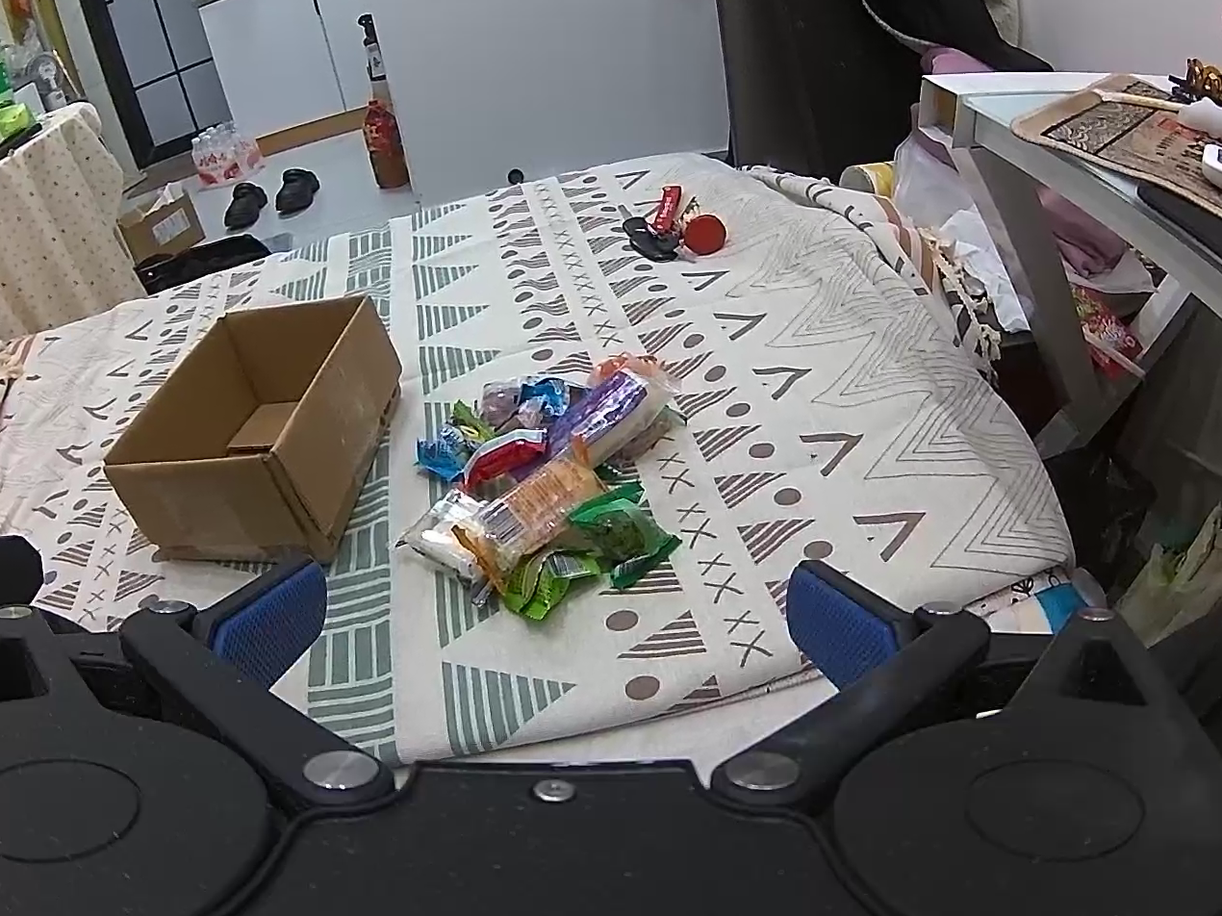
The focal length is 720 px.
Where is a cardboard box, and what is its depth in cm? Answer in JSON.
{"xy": [209, 440], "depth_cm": 54.5}
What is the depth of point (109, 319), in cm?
85.6
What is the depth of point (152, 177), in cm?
294.9
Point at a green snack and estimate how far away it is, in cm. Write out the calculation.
Position in the image: (610, 522)
Edges: (598, 497), (650, 569)
Size in pixels = sqrt((650 - 598)**2 + (569 - 497)**2) = 89 px
Physical size ~ 5.4 cm
Depth = focal length * physical size / size in pixels = 720 * 5.4 / 89 = 43.7 cm
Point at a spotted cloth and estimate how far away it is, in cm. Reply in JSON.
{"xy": [846, 436], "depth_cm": 46.4}
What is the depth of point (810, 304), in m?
0.578
